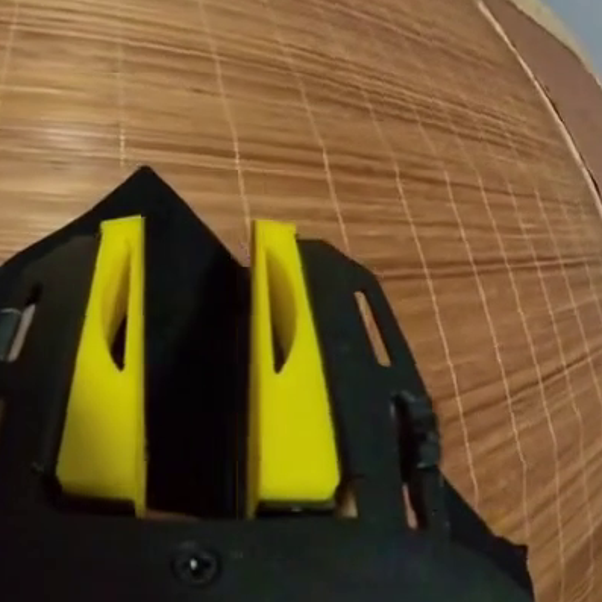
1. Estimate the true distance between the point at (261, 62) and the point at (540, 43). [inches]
Around 43.4 in, point to point.
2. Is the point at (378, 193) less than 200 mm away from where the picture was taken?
No
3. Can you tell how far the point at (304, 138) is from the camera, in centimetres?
The camera is 34.7 cm from the point at (304, 138).
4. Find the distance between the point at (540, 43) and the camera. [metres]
Maybe 1.006 m.
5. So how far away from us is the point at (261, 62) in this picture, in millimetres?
It's roughly 352 mm from the lens.
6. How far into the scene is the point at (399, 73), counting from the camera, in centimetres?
About 47.7 cm from the camera.
